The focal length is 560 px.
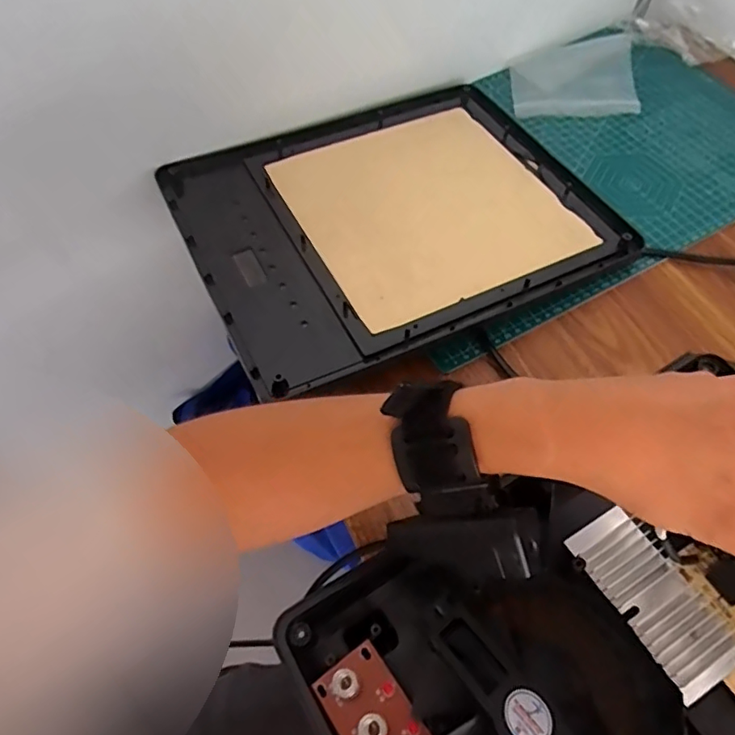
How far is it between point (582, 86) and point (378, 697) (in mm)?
618

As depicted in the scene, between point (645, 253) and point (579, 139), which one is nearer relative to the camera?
point (645, 253)

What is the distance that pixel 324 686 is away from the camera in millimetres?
309

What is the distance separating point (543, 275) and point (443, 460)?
26.6 cm

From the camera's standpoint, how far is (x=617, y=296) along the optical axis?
47.2 cm

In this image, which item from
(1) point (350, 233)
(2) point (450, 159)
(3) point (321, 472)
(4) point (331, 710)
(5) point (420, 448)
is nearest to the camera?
(5) point (420, 448)

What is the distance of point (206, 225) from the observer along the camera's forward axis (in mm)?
490

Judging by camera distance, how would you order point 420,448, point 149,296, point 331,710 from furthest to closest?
point 149,296 → point 331,710 → point 420,448

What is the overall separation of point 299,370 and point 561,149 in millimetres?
364

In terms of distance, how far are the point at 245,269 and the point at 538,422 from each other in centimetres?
30.3

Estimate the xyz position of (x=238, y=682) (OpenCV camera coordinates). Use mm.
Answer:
(-109, 266, 471)

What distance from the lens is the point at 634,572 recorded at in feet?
1.08

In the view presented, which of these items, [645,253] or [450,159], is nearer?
[645,253]

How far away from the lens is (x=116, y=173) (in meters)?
0.47

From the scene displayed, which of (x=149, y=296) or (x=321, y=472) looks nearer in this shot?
(x=321, y=472)

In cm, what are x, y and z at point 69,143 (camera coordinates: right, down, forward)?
(-19.5, -14.7, 36.4)

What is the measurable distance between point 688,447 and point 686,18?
2.073ft

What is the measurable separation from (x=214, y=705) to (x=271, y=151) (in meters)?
0.49

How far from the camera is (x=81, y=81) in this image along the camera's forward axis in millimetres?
292

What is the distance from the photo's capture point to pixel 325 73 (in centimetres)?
58.2

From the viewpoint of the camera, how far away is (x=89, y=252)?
566mm

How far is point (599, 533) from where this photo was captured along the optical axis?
35.0 cm

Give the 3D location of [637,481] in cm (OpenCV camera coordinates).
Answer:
(10.7, 4.5, 22.1)
